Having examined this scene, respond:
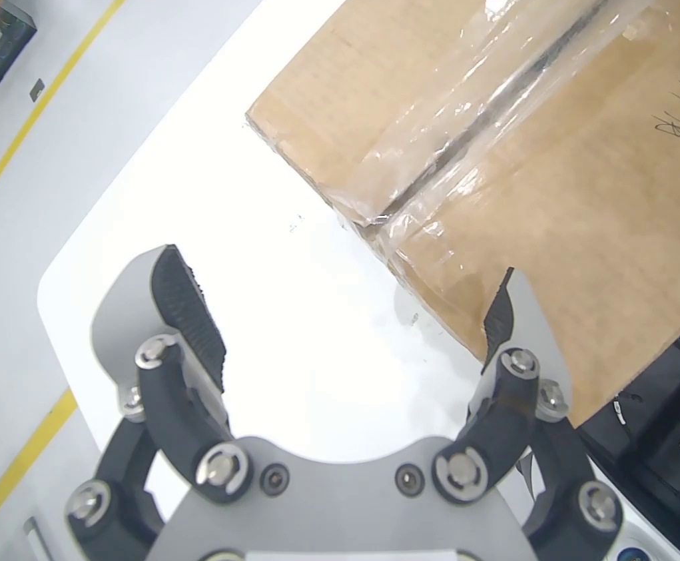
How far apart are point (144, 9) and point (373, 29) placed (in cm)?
195.4

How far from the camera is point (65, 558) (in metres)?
1.248

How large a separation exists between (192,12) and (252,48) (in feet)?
4.414

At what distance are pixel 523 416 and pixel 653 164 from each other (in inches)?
4.98

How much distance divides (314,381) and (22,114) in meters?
2.394

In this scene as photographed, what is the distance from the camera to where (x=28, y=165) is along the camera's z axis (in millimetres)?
1541

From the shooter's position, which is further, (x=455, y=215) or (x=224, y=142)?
(x=224, y=142)

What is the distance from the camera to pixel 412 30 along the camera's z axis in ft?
0.495

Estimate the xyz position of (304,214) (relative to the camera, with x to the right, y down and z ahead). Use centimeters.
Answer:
(-4.0, -7.6, 36.1)

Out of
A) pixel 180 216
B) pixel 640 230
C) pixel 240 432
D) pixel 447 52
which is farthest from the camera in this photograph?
pixel 180 216

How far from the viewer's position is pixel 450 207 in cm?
14.0

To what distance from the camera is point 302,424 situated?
344mm

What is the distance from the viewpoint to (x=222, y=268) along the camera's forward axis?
39.1cm

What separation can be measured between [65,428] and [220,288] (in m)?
1.460

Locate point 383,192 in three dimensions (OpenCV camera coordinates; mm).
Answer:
(20, -42, 147)

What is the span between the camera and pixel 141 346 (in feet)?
0.271

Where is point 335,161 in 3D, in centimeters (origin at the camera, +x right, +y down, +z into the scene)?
(-0.2, -6.0, 15.8)

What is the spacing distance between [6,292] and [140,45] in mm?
1364

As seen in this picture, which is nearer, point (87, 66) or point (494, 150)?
point (494, 150)

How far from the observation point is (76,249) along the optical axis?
0.480 m

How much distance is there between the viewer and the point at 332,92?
162mm

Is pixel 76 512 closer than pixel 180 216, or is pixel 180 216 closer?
pixel 76 512

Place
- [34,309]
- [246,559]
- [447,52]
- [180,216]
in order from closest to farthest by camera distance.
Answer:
1. [246,559]
2. [447,52]
3. [180,216]
4. [34,309]
